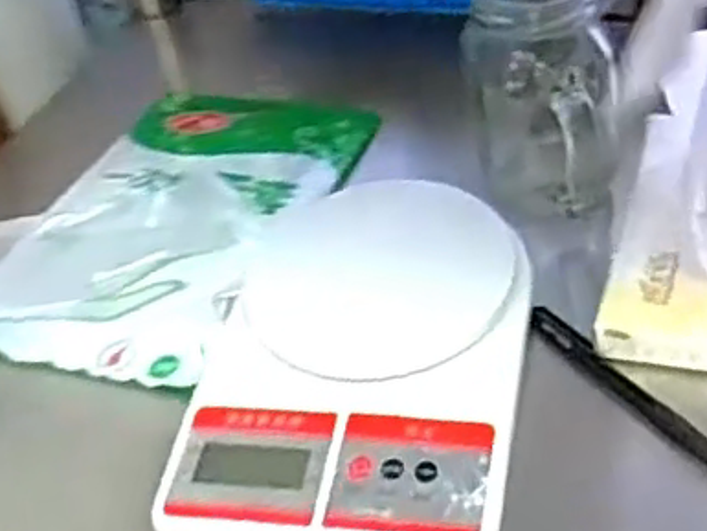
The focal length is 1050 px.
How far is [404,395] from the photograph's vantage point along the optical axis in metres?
0.488

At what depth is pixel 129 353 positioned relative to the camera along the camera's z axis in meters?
0.565

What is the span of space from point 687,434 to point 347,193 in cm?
24.5

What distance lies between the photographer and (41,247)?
0.624m

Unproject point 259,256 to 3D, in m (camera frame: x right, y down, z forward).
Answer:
(-0.050, -0.005, 0.589)

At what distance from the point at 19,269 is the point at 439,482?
0.286 metres

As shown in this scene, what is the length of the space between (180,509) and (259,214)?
0.194 meters

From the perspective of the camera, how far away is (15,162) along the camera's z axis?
795 millimetres

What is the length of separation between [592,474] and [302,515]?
0.197 metres

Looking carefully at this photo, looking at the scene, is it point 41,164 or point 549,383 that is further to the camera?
point 41,164

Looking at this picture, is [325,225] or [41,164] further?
[41,164]

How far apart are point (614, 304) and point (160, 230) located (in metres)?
0.266

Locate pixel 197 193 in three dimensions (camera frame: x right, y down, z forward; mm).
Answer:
(-91, -43, 636)

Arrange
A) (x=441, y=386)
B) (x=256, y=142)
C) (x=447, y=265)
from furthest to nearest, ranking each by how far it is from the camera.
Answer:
(x=256, y=142) > (x=447, y=265) > (x=441, y=386)

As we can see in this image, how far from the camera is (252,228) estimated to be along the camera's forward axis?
0.607 metres

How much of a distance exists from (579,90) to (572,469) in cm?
21.7

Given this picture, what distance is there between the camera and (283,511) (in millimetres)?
467

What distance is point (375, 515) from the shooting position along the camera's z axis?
45.6cm

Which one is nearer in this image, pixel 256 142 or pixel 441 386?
pixel 441 386

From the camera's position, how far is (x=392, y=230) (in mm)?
577

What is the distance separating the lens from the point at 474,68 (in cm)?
55.5

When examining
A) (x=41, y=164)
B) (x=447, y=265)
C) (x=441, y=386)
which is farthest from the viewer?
(x=41, y=164)

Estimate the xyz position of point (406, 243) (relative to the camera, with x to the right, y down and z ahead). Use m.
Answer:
(0.029, -0.012, 0.568)
